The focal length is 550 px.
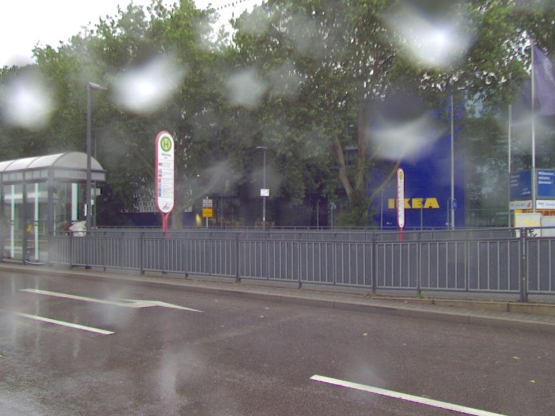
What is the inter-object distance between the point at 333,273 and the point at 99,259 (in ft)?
21.4

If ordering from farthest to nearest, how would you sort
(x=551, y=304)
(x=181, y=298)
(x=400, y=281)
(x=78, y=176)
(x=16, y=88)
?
(x=16, y=88) > (x=78, y=176) > (x=181, y=298) > (x=400, y=281) > (x=551, y=304)

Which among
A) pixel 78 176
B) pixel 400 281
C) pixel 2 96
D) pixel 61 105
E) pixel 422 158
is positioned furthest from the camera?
pixel 422 158

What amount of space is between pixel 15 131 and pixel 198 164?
21.9m

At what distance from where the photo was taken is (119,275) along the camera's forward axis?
12.5 meters

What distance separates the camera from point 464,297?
314 inches

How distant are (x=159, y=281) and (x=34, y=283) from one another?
327cm

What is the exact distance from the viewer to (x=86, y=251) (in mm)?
13248

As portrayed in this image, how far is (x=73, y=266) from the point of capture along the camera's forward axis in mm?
13684

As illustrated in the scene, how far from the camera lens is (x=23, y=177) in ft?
50.0

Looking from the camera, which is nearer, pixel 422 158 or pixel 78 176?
pixel 78 176

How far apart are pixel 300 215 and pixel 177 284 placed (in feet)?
193

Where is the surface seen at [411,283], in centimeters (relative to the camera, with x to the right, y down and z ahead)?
(197, 109, 831)

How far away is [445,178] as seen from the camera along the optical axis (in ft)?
192

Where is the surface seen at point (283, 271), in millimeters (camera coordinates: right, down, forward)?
(81, 1090, 9721)

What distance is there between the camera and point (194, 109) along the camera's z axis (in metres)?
41.8

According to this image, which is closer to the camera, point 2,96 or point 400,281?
point 400,281

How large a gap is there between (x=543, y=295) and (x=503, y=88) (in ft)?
75.4

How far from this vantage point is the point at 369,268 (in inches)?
342

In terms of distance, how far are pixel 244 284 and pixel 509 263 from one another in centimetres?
453

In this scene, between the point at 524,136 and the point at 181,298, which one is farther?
the point at 524,136

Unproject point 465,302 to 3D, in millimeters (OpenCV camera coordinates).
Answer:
(2521, 1235, 7621)

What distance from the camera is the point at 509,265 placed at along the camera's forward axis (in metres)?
7.50
